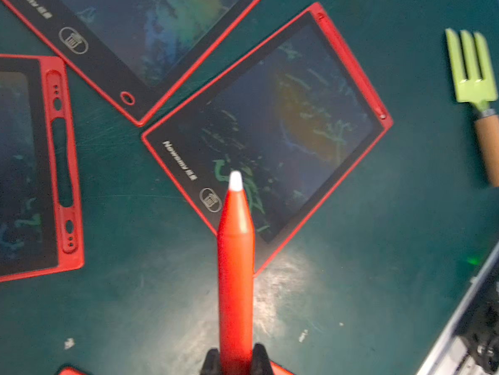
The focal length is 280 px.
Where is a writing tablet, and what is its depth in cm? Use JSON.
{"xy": [287, 120], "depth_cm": 26.0}
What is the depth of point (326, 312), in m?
0.262
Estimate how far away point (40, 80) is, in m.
0.198
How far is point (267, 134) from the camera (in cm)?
25.2
